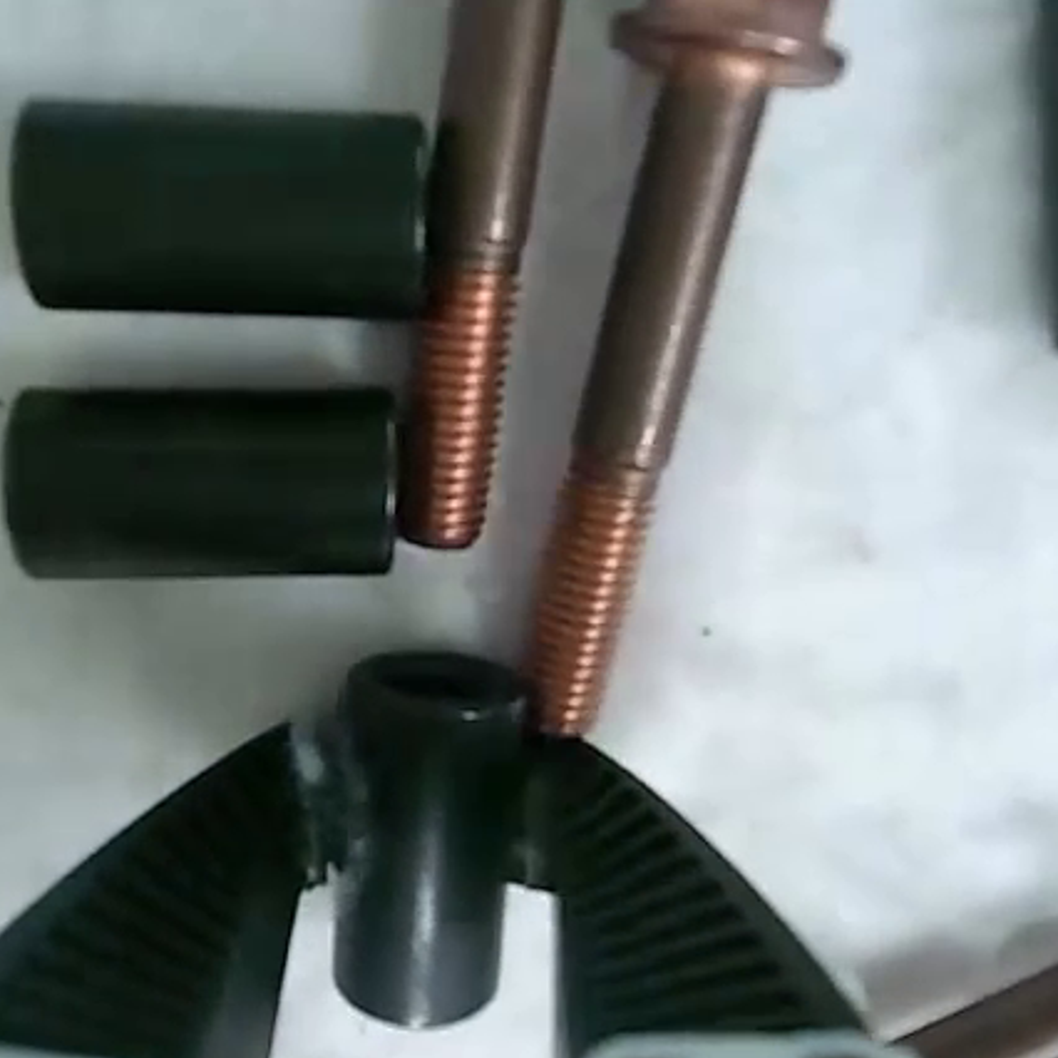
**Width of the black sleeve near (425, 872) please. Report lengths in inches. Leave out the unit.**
0.8

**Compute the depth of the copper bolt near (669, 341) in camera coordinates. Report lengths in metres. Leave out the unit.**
0.103

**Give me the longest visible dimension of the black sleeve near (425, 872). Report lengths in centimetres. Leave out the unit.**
3.6

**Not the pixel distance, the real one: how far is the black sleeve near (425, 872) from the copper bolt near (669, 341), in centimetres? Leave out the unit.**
5.4

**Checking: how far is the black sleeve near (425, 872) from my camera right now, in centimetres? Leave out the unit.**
10.4

